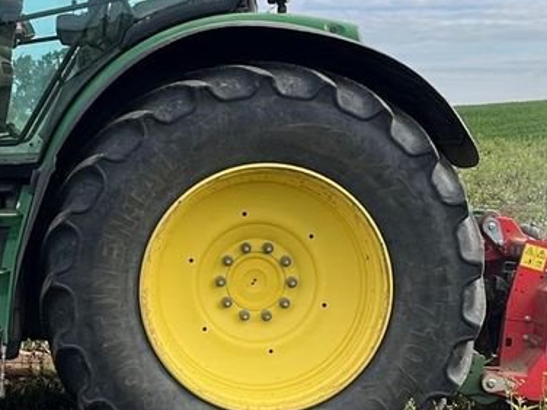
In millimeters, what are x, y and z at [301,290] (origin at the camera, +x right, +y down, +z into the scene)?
(105, 332, 4390)

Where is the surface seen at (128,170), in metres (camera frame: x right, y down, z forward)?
(-0.54, -0.13, 4.09)

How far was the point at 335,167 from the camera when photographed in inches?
167

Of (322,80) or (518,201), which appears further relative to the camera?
(518,201)

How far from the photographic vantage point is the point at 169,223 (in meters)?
4.19

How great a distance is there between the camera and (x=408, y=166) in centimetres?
424

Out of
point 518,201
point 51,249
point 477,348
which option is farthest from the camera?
point 518,201

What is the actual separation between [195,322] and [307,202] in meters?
0.63

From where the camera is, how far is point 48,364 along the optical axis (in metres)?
6.07

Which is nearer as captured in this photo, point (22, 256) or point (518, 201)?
point (22, 256)

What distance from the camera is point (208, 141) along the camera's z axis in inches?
164

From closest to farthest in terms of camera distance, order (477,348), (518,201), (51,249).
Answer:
1. (51,249)
2. (477,348)
3. (518,201)

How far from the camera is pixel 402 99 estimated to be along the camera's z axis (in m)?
4.68

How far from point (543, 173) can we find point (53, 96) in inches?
584

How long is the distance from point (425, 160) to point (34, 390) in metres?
2.40

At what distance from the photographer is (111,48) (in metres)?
4.63

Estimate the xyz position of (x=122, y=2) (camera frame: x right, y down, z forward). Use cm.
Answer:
(-63, -85, 464)

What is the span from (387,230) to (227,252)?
0.62 m

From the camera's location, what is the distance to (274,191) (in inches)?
171

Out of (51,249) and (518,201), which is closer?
(51,249)

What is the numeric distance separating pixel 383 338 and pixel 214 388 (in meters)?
0.67

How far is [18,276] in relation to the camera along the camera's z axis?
4231 millimetres

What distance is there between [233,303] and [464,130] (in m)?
1.24
